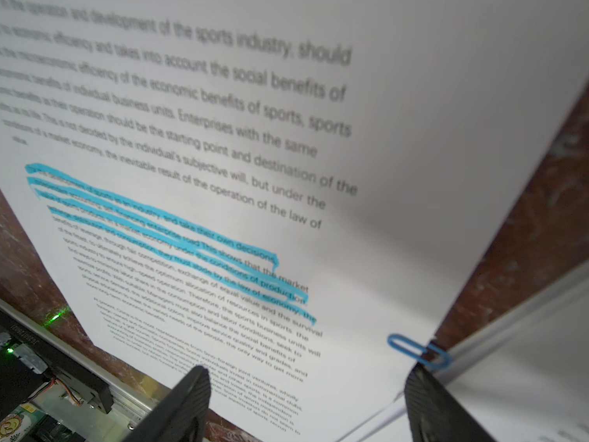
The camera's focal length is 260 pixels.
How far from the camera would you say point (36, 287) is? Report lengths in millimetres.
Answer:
~208 millimetres
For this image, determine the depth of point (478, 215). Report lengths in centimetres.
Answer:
~5.8 centimetres
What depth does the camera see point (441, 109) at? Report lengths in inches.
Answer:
~2.0 inches
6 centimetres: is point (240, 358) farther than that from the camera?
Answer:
Yes
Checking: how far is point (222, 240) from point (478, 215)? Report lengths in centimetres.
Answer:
~7.9 centimetres
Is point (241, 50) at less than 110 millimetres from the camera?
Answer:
Yes
